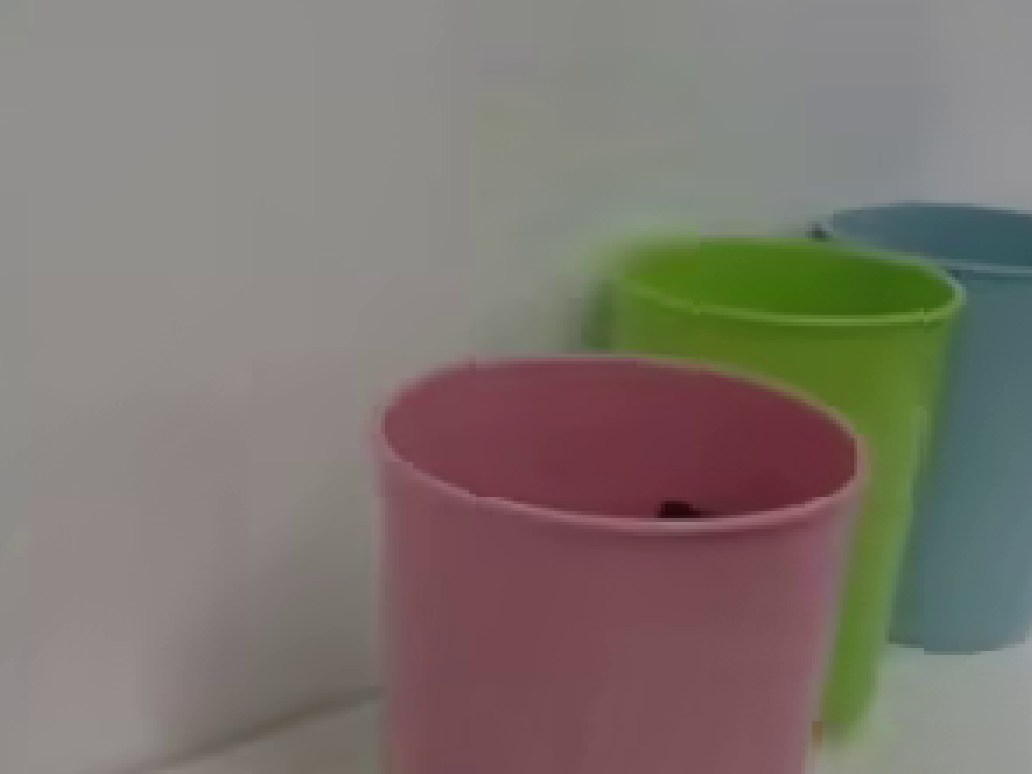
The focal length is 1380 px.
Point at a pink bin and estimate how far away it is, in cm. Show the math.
Position in the image: (596, 765)
Edge pixels: (390, 723), (809, 723)
Span in the image = 809 - 390 = 419 px
Physical span ~ 14.2 cm
Depth = focal length * physical span / span in the image = 1380 * 14.2 / 419 = 46.8 cm
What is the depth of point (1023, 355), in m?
0.702
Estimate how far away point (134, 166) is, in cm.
55.2
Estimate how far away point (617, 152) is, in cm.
68.7
